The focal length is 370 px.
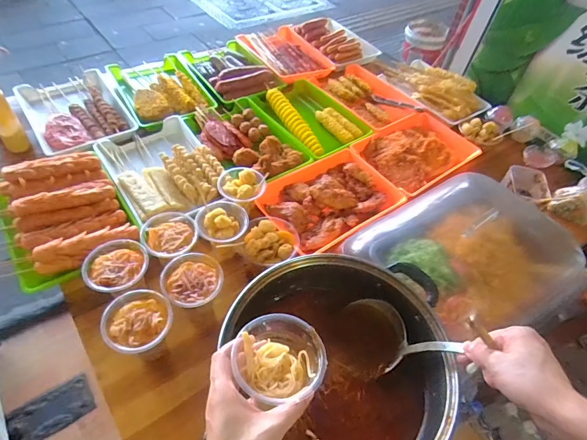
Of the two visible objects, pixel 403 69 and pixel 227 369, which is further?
pixel 403 69

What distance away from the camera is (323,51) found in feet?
4.193

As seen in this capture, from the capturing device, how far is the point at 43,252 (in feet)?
2.113

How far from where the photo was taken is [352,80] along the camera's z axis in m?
1.193

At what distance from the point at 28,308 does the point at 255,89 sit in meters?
1.383

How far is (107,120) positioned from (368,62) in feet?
3.035

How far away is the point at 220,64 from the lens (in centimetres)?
116.7

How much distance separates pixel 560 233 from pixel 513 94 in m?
0.666

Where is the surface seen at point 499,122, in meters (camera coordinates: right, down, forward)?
(0.644, -0.305, 1.166)

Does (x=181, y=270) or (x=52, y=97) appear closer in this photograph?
(x=181, y=270)

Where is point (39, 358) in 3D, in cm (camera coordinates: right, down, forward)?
(-95.0, 51.9, 138.9)

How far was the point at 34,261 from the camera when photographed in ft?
2.121

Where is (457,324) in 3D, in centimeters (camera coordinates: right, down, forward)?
(28.3, 18.0, 64.1)

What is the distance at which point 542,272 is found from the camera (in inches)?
29.00

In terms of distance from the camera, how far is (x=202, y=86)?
41.75 inches

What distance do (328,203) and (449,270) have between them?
0.277 meters

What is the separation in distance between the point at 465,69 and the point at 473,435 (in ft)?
4.146

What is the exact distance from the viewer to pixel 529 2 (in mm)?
1058

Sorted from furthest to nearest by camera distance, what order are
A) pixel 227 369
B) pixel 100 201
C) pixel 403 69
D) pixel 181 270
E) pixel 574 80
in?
pixel 403 69, pixel 574 80, pixel 100 201, pixel 181 270, pixel 227 369

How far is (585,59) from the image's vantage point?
3.281 ft

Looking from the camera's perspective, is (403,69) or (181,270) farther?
(403,69)

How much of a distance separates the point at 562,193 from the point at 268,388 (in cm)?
95.0

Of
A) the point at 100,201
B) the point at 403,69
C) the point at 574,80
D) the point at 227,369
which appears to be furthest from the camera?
the point at 403,69
